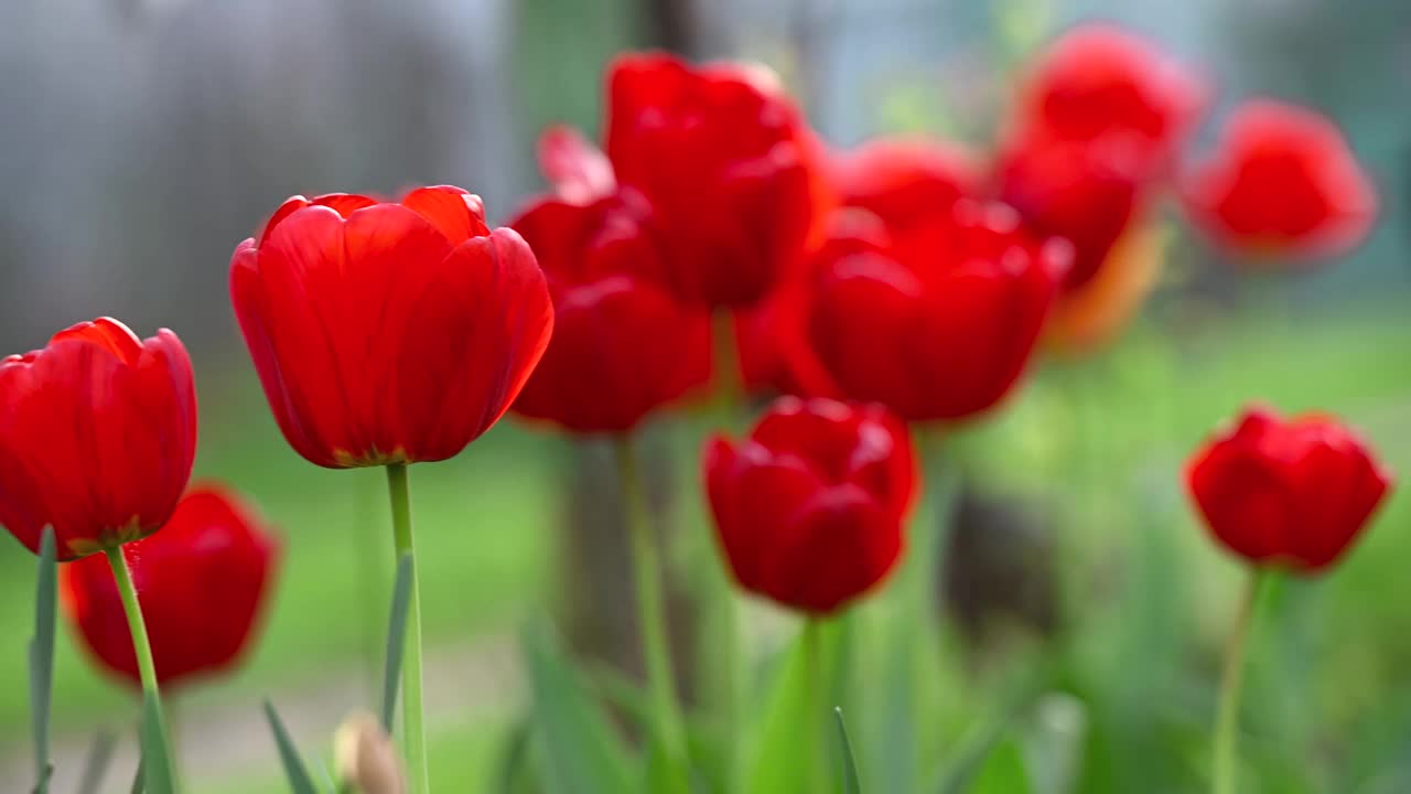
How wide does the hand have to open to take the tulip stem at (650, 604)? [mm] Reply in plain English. The true width of the tulip stem at (650, 604) is 7 mm.
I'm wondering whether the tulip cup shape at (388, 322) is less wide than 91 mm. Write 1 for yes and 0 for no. 1
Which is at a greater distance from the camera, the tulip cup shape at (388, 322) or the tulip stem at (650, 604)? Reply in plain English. For the tulip cup shape at (388, 322) versus the tulip stem at (650, 604), the deeper object is the tulip stem.
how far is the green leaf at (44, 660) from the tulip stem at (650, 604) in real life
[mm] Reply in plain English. A string stretched from the tulip stem at (650, 604) to the green leaf at (44, 660) would measure 187 mm.
